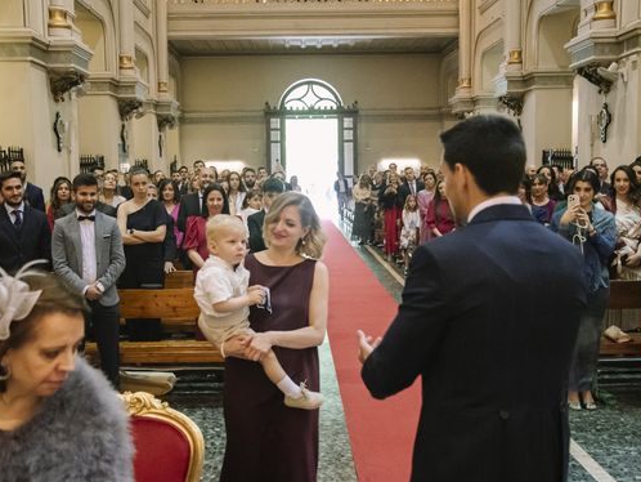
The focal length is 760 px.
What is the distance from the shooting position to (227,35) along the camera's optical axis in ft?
69.2

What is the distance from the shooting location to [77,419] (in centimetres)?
156

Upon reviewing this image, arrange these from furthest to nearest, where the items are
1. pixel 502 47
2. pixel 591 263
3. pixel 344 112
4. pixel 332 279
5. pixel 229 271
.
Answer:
pixel 344 112
pixel 502 47
pixel 332 279
pixel 591 263
pixel 229 271

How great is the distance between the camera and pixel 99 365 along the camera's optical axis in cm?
542

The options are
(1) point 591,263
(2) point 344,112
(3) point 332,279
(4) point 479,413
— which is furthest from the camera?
(2) point 344,112

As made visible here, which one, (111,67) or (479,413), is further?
(111,67)

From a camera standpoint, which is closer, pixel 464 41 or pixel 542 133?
pixel 542 133

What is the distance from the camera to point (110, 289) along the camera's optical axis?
5108 mm

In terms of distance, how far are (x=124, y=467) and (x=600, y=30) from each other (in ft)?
36.1

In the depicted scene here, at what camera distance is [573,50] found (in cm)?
1146

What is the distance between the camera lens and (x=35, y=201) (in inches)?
308

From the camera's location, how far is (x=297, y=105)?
25.5 m

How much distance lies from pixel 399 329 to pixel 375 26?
66.4ft

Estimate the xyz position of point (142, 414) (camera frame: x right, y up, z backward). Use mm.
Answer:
(-527, -512, -2236)

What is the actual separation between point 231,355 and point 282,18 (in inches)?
758

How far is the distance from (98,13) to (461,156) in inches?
553

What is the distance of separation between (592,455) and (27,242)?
3886 mm

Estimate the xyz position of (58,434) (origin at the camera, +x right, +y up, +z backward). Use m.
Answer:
(-0.53, -0.39, -1.53)

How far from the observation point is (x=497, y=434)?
184 cm

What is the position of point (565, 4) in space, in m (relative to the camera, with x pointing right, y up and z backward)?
(4.45, 4.29, -13.96)

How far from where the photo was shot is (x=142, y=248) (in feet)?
20.1

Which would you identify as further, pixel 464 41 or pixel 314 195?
pixel 314 195

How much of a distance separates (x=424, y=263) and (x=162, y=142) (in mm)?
18963
